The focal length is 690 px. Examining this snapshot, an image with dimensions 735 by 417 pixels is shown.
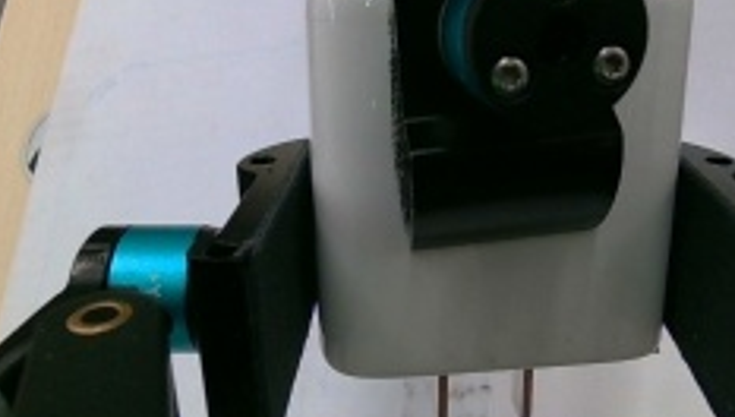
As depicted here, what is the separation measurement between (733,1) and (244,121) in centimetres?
24.4

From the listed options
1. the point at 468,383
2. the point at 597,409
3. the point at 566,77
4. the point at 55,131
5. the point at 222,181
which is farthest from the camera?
the point at 55,131

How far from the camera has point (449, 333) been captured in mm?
102

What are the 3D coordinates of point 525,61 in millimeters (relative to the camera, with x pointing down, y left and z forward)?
(-17, -19, 79)

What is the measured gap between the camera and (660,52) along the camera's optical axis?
9.0 centimetres

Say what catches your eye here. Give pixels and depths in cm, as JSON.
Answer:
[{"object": "charger", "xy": [481, 308], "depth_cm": 10.0}]

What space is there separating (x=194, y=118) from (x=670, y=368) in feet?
0.89

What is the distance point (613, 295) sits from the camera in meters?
0.10

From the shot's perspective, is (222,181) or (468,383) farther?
(222,181)

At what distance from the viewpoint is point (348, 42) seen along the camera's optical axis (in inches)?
3.65

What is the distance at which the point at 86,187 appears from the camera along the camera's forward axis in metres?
0.40

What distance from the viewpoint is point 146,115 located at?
0.40 metres

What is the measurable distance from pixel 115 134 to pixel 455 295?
0.34 meters

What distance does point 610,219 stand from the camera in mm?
95

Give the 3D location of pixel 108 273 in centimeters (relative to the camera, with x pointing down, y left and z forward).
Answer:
(0.8, 3.1, 8.5)

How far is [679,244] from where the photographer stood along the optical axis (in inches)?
3.81

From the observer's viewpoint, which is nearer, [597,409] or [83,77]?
[597,409]

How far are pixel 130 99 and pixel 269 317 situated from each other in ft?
1.16
